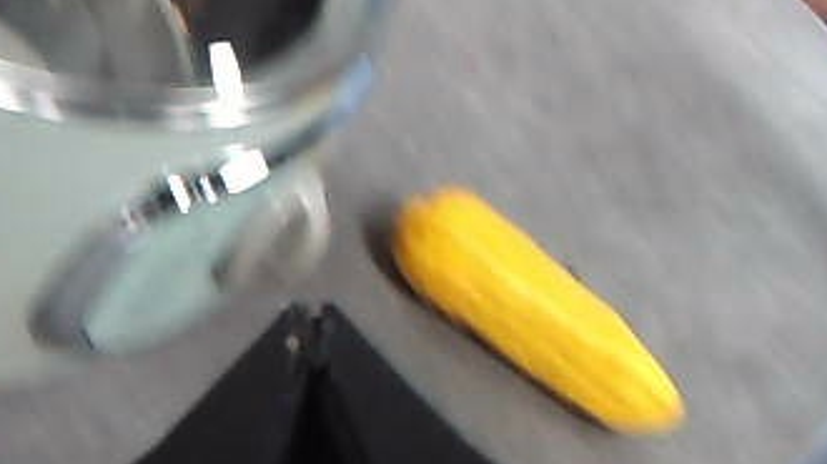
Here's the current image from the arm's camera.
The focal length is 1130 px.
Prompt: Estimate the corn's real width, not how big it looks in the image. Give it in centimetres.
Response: 4.1 centimetres

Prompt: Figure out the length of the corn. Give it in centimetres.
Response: 13.6 centimetres

